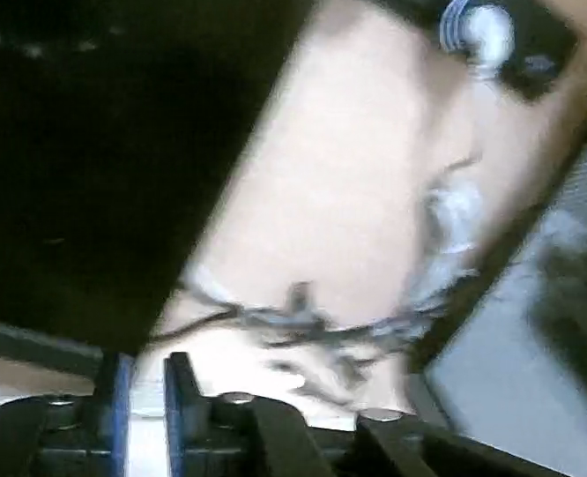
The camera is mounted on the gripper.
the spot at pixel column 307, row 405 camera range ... 0.543 metres
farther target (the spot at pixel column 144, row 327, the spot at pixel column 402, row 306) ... the spot at pixel column 402, row 306
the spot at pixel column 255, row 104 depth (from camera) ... 0.272 metres
